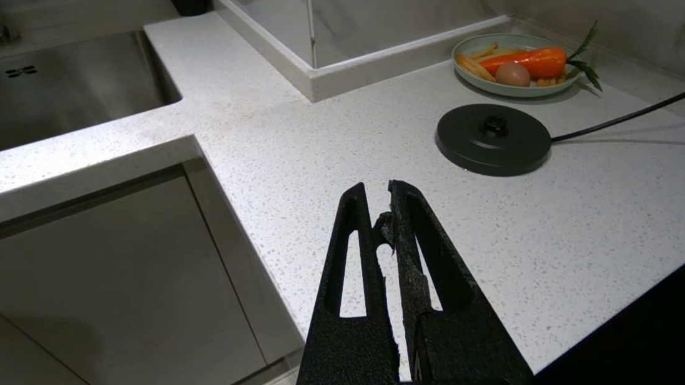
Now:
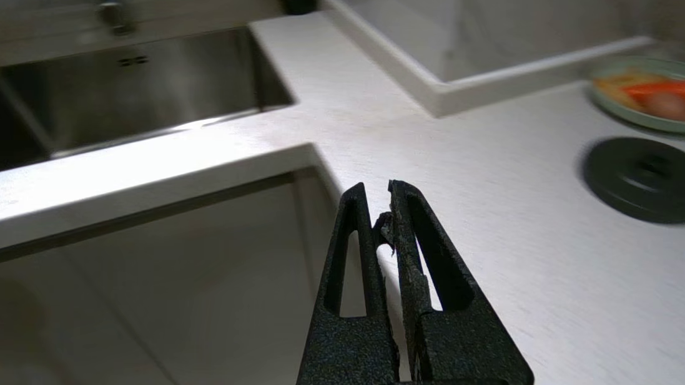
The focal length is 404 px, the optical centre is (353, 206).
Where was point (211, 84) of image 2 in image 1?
[113, 90]
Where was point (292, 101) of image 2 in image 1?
[180, 98]
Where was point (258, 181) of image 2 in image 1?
[147, 177]
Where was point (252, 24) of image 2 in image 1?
[147, 27]
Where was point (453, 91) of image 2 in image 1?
[323, 75]
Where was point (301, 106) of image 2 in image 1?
[184, 101]
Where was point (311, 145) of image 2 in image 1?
[192, 137]
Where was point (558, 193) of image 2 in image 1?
[414, 158]
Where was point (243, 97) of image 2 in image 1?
[148, 99]
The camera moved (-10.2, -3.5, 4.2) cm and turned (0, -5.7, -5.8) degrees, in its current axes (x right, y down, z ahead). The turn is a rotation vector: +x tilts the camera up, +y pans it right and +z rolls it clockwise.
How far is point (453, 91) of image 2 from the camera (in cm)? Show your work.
In image 1: (323, 75)
Lens distortion: small
With the camera's turn undone = (323, 75) rotated by (0, 5.7, 5.8) degrees = (377, 75)
Disparity in x = 377 - 453 = -76 px
Pixels from centre = 377 - 353 = 24 px
Depth = (focal length * move right - pixels from centre * move ahead) / disparity = (404 * (-10.2) - 24 * 4.2) / (-76) = (-4120.8 - 100.8) / (-76) = -4221.6 / (-76) = 55.5 cm
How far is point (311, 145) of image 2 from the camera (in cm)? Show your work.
In image 1: (192, 137)
Lens distortion: small
With the camera's turn undone = (192, 137) rotated by (0, 5.7, 5.8) degrees = (244, 126)
Disparity in x = 244 - 311 = -67 px
Pixels from centre = 244 - 353 = -109 px
Depth = (focal length * move right - pixels from centre * move ahead) / disparity = (404 * (-10.2) - (-109) * 4.2) / (-67) = (-4120.8 - (-457.8)) / (-67) = -3663 / (-67) = 54.7 cm
